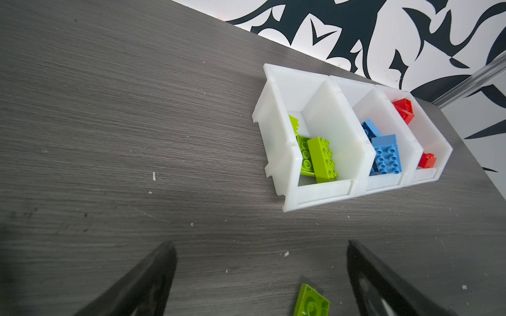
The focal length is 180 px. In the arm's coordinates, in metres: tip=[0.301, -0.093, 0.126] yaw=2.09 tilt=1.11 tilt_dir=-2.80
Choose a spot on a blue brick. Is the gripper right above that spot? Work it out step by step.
Blue brick: pixel (373, 133)
Going straight down, the gripper lands at: (219, 267)
Error right in the image ≈ 0.226 m
Error up in the image ≈ 0.183 m
Image right, in the arm's axes = (cos(yaw), sin(yaw)) = (cos(2.09), sin(2.09)) = (-0.496, 0.868)
Image up, in the arm's axes = (-sin(yaw), cos(yaw)) = (-0.868, -0.496)
Move = error right * image right + error up * image up = 0.226 * (-0.496, 0.868) + 0.183 * (-0.868, -0.496) = (-0.271, 0.105) m
Target = tip + move = (0.301, -0.093) + (-0.271, 0.105) = (0.030, 0.012) m
Length of the move = sqrt((-0.271)^2 + 0.105^2) = 0.291 m
Lined up (within 0.02 m)? 0.291 >= 0.02, so no
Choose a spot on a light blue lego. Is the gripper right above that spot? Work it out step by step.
Light blue lego: pixel (387, 159)
Going straight down, the gripper lands at: (219, 267)
Error right in the image ≈ 0.234 m
Error up in the image ≈ 0.136 m
Image right, in the arm's axes = (cos(yaw), sin(yaw)) = (cos(2.09), sin(2.09)) = (-0.496, 0.868)
Image up, in the arm's axes = (-sin(yaw), cos(yaw)) = (-0.868, -0.496)
Move = error right * image right + error up * image up = 0.234 * (-0.496, 0.868) + 0.136 * (-0.868, -0.496) = (-0.234, 0.136) m
Target = tip + move = (0.301, -0.093) + (-0.234, 0.136) = (0.067, 0.043) m
Length of the move = sqrt((-0.234)^2 + 0.136^2) = 0.271 m
Lined up (within 0.02 m)? 0.271 >= 0.02, so no
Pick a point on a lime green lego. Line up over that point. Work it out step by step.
Lime green lego: pixel (324, 165)
Going straight down, the gripper lands at: (219, 267)
Error right in the image ≈ 0.130 m
Error up in the image ≈ 0.118 m
Image right, in the arm's axes = (cos(yaw), sin(yaw)) = (cos(2.09), sin(2.09)) = (-0.496, 0.868)
Image up, in the arm's axes = (-sin(yaw), cos(yaw)) = (-0.868, -0.496)
Move = error right * image right + error up * image up = 0.130 * (-0.496, 0.868) + 0.118 * (-0.868, -0.496) = (-0.167, 0.054) m
Target = tip + move = (0.301, -0.093) + (-0.167, 0.054) = (0.134, -0.039) m
Length of the move = sqrt((-0.167)^2 + 0.054^2) = 0.176 m
Lined up already (within 0.02 m)? 0.176 >= 0.02, so no
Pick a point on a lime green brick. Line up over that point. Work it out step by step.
Lime green brick: pixel (306, 169)
Going straight down, the gripper lands at: (219, 267)
Error right in the image ≈ 0.115 m
Error up in the image ≈ 0.121 m
Image right, in the arm's axes = (cos(yaw), sin(yaw)) = (cos(2.09), sin(2.09)) = (-0.496, 0.868)
Image up, in the arm's axes = (-sin(yaw), cos(yaw)) = (-0.868, -0.496)
Move = error right * image right + error up * image up = 0.115 * (-0.496, 0.868) + 0.121 * (-0.868, -0.496) = (-0.162, 0.040) m
Target = tip + move = (0.301, -0.093) + (-0.162, 0.040) = (0.139, -0.053) m
Length of the move = sqrt((-0.162)^2 + 0.040^2) = 0.167 m
Lined up already (within 0.02 m)? 0.167 >= 0.02, so no
